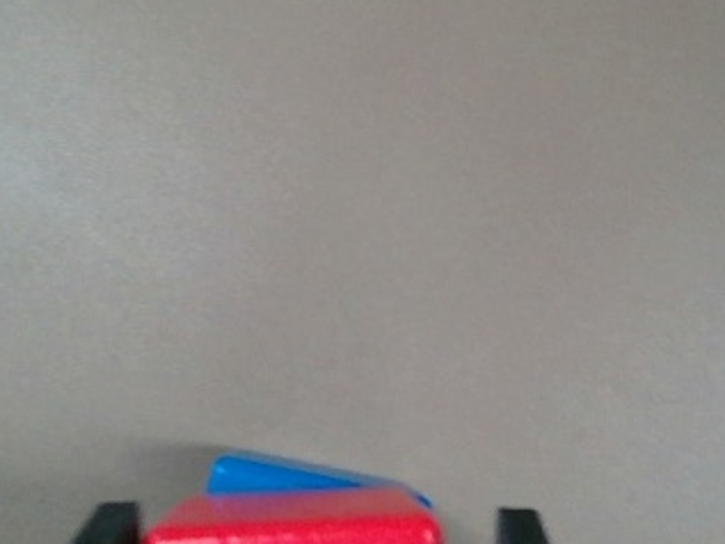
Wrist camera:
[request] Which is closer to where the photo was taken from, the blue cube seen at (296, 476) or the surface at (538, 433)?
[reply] The blue cube seen at (296, 476)
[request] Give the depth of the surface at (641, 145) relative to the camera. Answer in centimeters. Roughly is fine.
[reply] 27 centimeters
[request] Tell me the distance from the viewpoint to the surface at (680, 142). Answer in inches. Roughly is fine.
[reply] 11 inches
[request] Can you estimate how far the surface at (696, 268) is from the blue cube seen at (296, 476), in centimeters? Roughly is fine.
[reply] 14 centimeters
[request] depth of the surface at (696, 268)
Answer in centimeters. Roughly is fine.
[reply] 26 centimeters
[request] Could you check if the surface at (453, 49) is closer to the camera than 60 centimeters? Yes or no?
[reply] Yes
